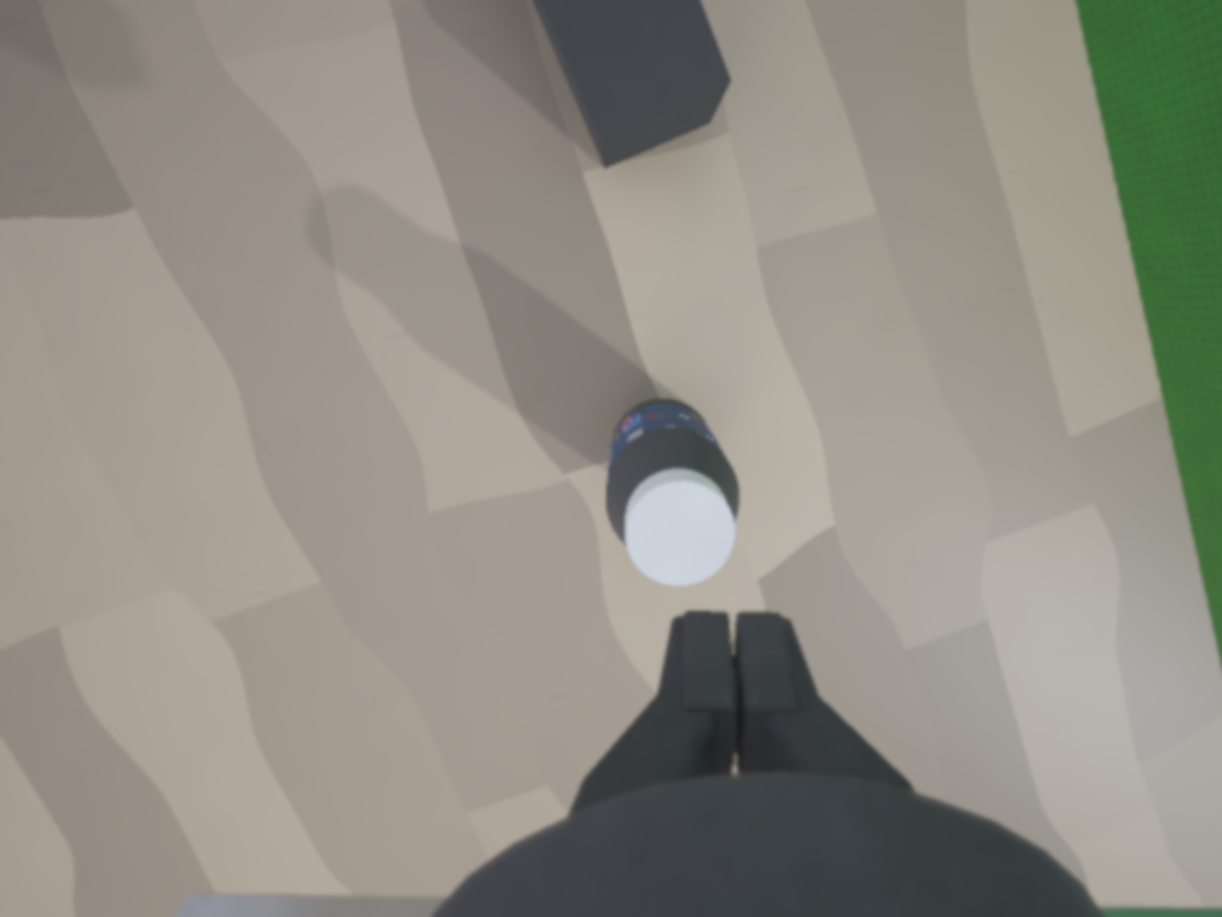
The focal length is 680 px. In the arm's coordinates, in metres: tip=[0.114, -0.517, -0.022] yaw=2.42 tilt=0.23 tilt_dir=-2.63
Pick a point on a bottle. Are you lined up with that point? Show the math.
Bottle: at (673, 492)
Spot straight below the gripper: (697, 536)
Gap right in the picture ≈ -0.006 m
Gap up in the picture ≈ 0.013 m
Picture right, in the arm's axes = (cos(yaw), sin(yaw)) = (cos(2.42), sin(2.42)) = (-0.751, 0.661)
Picture up, in the arm's axes = (-sin(yaw), cos(yaw)) = (-0.661, -0.751)
Move = gap right · picture right + gap up · picture up = -0.006 · (-0.751, 0.661) + 0.013 · (-0.661, -0.751) = (-0.004, -0.014) m
Goal = tip + move = (0.114, -0.517) + (-0.004, -0.014) = (0.110, -0.531) m
Distance to move = √((-0.004)² + (-0.014)²) = 0.015 m
Lined up (within 0.02 m)? 0.015 < 0.02, so yes
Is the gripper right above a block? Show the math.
Block: at (617, 16)
Spot straight below the gripper: (697, 536)
Gap right in the picture ≈ -0.024 m
Gap up in the picture ≈ 0.148 m
Picture right, in the arm's axes = (cos(yaw), sin(yaw)) = (cos(2.42), sin(2.42)) = (-0.751, 0.661)
Picture up, in the arm's axes = (-sin(yaw), cos(yaw)) = (-0.661, -0.751)
Move = gap right · picture right + gap up · picture up = -0.024 · (-0.751, 0.661) + 0.148 · (-0.661, -0.751) = (-0.080, -0.127) m
Goal = tip + move = (0.114, -0.517) + (-0.080, -0.127) = (0.034, -0.644) m
Distance to move = √((-0.080)² + (-0.127)²) = 0.150 m
Lined up (within 0.02 m)? 0.150 ≥ 0.02, so no
